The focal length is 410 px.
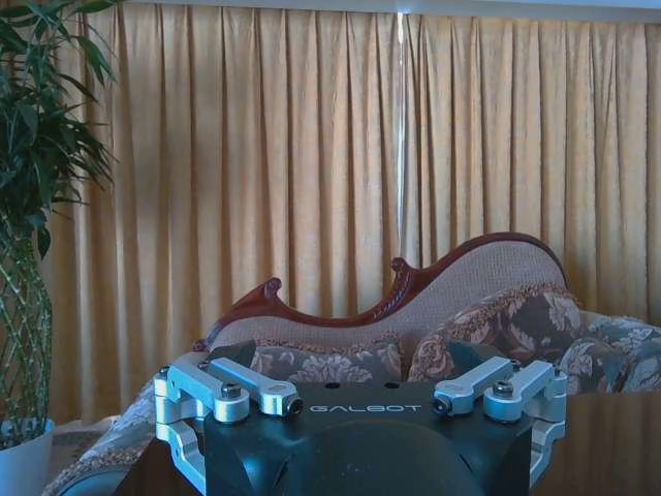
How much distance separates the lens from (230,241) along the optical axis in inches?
90.14

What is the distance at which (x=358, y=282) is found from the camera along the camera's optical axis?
7.738 ft

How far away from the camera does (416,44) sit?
2.361m

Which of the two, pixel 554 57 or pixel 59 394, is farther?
pixel 554 57

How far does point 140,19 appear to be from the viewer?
2183 millimetres

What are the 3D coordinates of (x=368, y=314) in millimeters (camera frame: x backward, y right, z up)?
(-1819, 163, -273)

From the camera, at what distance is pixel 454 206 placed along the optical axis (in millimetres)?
2439

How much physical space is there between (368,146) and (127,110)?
1.328m

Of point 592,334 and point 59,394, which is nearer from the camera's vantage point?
point 592,334

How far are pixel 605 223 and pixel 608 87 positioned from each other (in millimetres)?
845

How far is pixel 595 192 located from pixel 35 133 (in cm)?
285.9

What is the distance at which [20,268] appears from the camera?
1.555m

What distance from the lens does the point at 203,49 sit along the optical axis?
2.224 metres

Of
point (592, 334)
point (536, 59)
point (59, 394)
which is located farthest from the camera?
point (536, 59)

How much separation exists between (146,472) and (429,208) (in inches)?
84.80

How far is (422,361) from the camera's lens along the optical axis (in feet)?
5.087

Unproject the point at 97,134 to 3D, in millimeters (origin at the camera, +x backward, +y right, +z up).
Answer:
(-2173, -1258, 638)

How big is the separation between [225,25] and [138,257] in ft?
4.485

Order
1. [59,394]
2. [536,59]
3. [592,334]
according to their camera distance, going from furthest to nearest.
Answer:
[536,59] → [59,394] → [592,334]

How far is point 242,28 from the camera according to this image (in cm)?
224.1

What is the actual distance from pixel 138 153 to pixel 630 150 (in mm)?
2927

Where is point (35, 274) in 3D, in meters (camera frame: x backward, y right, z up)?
(-1.594, -1.167, -0.082)

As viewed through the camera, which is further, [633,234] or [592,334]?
[633,234]
